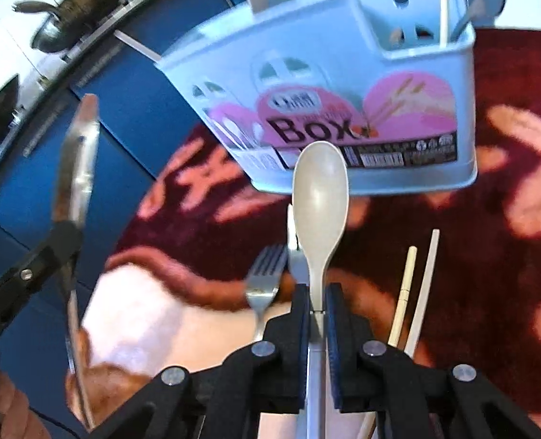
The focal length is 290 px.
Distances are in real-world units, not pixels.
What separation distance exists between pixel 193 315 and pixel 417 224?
167 millimetres

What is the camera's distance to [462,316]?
11.6 centimetres

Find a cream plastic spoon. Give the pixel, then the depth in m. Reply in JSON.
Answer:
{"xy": [320, 193], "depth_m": 0.128}

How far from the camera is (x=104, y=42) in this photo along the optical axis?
0.441m

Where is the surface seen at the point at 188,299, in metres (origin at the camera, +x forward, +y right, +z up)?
(0.215, -0.064, -0.061)

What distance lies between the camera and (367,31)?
102 mm

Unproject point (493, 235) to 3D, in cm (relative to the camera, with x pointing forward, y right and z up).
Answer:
(13.0, 12.4, -0.9)

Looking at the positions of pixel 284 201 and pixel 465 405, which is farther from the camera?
pixel 284 201

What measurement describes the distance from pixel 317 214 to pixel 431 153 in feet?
0.280

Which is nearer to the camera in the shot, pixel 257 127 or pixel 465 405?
pixel 465 405

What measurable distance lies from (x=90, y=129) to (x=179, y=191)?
0.627 ft

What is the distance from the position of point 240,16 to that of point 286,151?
0.355 feet

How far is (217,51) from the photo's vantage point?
14.0cm

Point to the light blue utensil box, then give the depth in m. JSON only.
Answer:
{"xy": [338, 102], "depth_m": 0.141}

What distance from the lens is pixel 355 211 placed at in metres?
0.190

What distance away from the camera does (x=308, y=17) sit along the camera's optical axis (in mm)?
106

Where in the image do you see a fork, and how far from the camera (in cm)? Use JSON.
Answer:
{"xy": [264, 283], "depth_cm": 18.2}

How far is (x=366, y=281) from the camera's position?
0.154 m

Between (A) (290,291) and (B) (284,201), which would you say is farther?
(B) (284,201)

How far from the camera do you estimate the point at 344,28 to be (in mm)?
105
